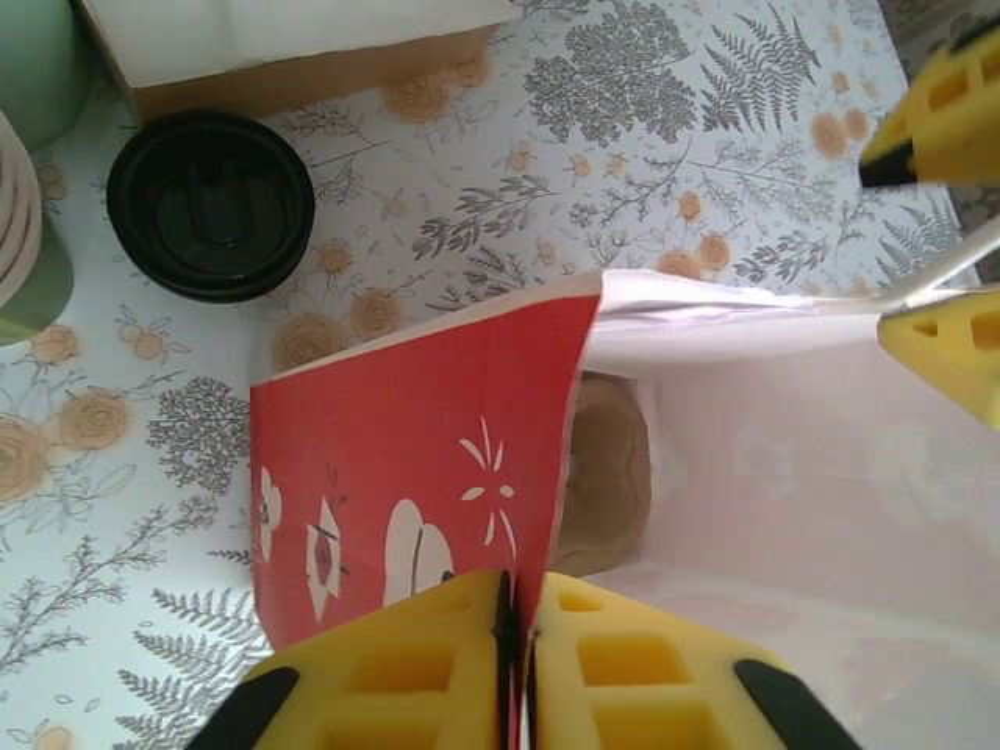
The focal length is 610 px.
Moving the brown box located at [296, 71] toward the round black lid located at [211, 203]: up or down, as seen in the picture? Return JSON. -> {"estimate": "down"}
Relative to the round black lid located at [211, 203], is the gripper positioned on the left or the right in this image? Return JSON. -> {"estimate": "right"}
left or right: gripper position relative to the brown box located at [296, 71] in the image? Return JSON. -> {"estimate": "right"}
